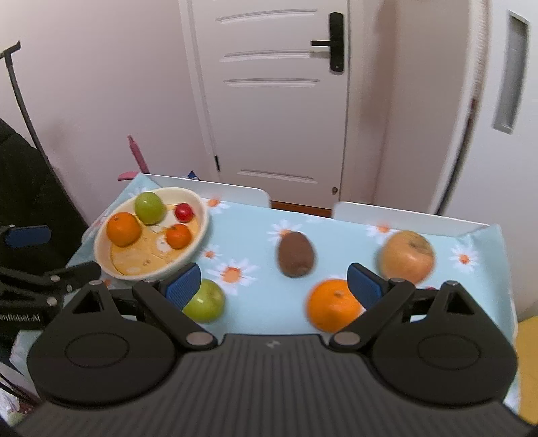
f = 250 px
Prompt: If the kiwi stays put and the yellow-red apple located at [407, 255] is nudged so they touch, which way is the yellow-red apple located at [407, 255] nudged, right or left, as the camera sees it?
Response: left

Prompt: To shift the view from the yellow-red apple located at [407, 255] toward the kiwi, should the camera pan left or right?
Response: left

